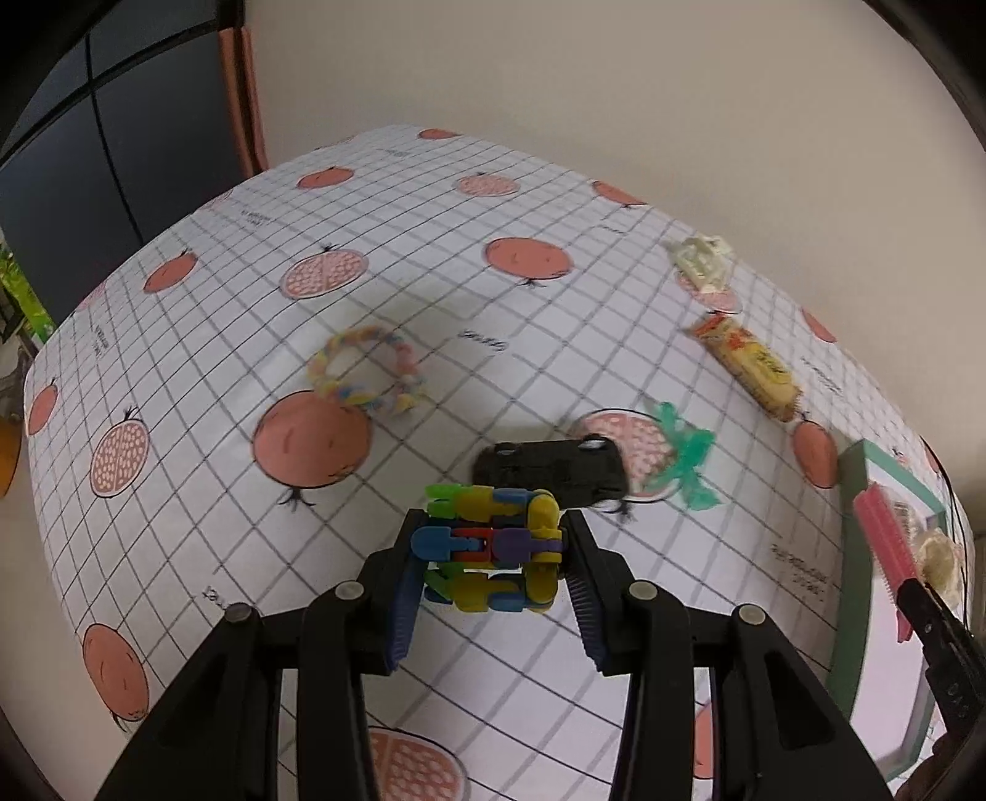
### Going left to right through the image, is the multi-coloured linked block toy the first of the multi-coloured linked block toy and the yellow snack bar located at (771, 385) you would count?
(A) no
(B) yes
B

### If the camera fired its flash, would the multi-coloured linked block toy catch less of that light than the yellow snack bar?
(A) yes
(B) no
B

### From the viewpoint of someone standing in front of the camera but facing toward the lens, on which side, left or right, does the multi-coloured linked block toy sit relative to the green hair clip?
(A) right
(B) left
A

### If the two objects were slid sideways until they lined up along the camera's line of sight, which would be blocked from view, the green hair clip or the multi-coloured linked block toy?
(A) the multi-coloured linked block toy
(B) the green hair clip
B

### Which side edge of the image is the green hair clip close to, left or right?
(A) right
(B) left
A

